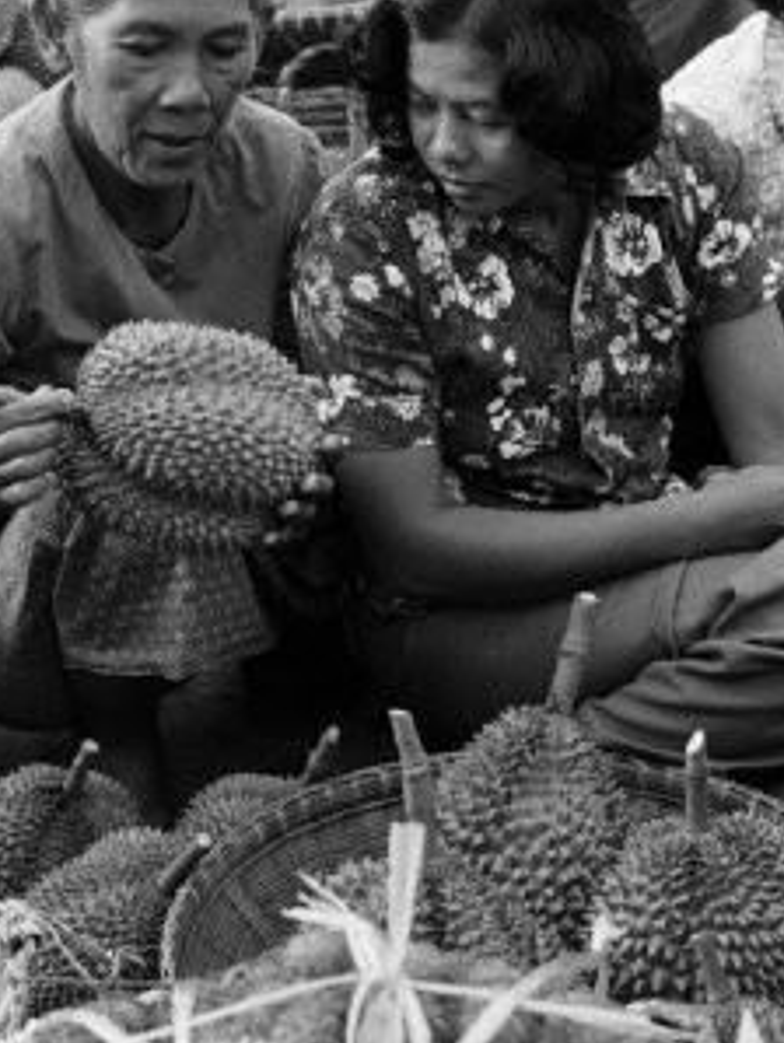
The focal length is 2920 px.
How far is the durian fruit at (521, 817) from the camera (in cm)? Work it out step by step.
Endpoints: (446, 763), (583, 944)
Real span ≈ 19.3 cm
Apparent span = sqrt((583 - 446)^2 + (944 - 763)^2) = 227 px
Distance = focal length * real span / apparent span = 2920 * 19.3 / 227 = 248.3 cm
